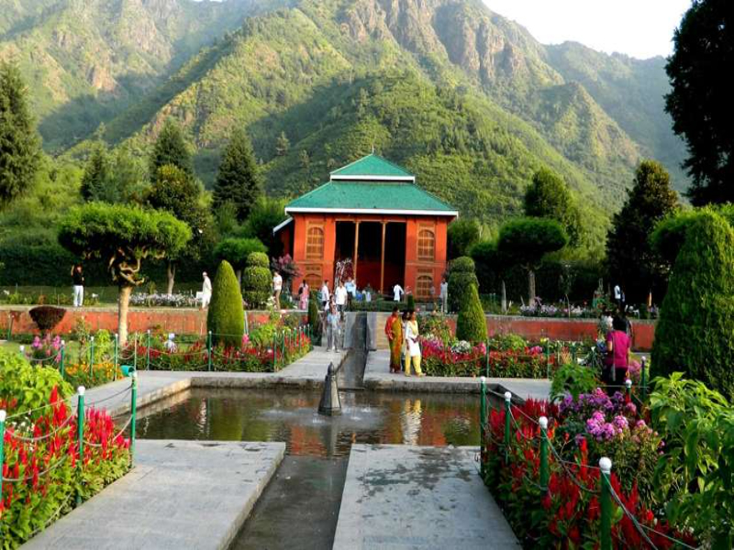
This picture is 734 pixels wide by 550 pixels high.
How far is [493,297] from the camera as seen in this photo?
99.0 feet

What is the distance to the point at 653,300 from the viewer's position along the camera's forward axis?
32062 mm

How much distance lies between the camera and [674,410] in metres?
3.54

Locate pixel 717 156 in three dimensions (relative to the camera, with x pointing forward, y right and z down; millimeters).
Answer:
(24219, 13597, -4603)

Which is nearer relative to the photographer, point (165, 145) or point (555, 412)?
point (555, 412)

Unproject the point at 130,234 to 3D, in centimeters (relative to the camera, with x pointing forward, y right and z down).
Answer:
(1627, -615, -106)

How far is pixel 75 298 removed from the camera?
80.5 ft

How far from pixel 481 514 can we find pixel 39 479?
359 centimetres

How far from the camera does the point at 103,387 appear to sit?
464 inches

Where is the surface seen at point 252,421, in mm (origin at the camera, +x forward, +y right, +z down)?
(9945, -1817, 2328)

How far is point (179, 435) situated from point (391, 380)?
17.9 feet

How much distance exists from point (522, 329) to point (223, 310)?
1362cm

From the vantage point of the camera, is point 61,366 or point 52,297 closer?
point 61,366

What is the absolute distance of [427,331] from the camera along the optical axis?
20.5 m

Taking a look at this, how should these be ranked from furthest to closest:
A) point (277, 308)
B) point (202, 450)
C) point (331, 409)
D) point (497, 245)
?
point (497, 245) > point (277, 308) > point (331, 409) > point (202, 450)

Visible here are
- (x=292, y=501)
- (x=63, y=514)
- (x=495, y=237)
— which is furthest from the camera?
(x=495, y=237)

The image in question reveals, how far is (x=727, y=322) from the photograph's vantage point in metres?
6.00

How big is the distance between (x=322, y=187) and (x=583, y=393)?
28970mm

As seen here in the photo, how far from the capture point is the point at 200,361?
1455 cm

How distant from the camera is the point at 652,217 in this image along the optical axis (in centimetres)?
3025

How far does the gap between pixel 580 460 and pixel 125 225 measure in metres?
13.9

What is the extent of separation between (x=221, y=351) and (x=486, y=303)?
56.3 feet

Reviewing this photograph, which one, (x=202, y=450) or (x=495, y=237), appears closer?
(x=202, y=450)
